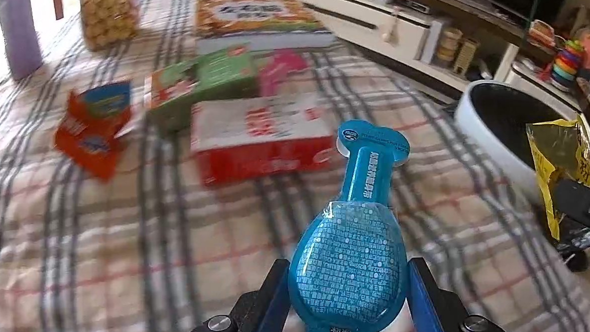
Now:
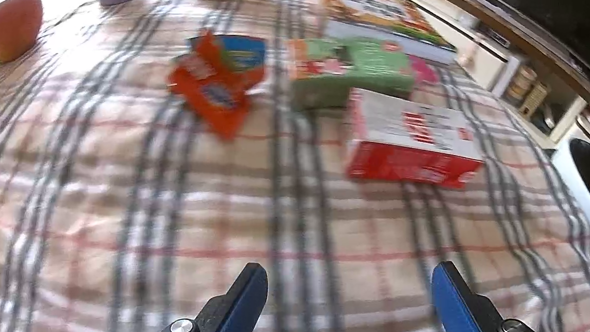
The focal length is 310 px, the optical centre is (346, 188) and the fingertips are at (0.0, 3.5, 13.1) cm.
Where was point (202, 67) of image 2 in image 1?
[76, 124]
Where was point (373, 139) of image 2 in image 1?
[206, 147]
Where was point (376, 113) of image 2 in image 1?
[215, 121]
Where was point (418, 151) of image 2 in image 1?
[256, 145]
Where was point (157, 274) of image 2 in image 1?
[67, 304]
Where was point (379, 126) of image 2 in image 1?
[216, 132]
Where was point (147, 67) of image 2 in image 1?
[49, 132]
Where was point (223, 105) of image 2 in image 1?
[100, 151]
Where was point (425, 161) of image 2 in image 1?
[270, 152]
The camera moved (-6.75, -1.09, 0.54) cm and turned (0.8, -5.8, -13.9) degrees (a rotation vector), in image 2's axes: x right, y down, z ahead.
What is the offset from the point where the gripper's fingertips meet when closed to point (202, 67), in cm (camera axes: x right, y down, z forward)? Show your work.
In image 1: (76, 124)
Lens distortion: too large to triangulate
Estimated depth ~ 16.0 cm
Right of the camera ~ -8.5 cm
Down from the camera ~ -7.2 cm
From the fingertips = (right, down, depth) - fingertips = (-8.5, -7.2, 16.0) - (0.0, 3.5, 13.1) = (-8.5, -10.7, 2.9) cm
Would closing now pinch that exact spot? no
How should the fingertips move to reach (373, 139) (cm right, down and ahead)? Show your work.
In image 1: (206, 147)
Lens distortion: too large to triangulate
Estimated depth ~ 15.9 cm
Right of the camera = (x - centre x) * depth / focal length = (373 - 346) * 15.9 / 310 = 1.4 cm
Down from the camera = (y - centre y) * depth / focal length = (139 - 188) * 15.9 / 310 = -2.5 cm
From the fingertips = (right, down, depth) - fingertips = (1.4, -2.5, 15.9) - (0.0, 3.5, 13.1) = (1.4, -6.0, 2.8) cm
Would closing now pinch that exact spot? no
